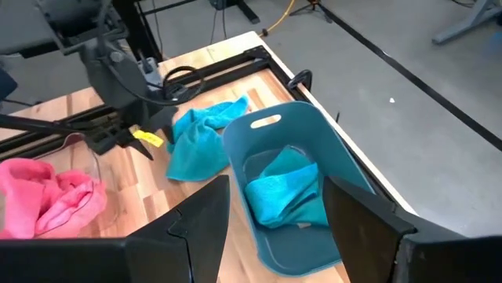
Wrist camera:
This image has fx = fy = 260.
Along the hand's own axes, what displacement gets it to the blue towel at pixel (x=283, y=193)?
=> Right: 0.034m, down: 0.170m, forward: 0.267m.
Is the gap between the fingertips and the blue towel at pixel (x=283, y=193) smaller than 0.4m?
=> Yes.
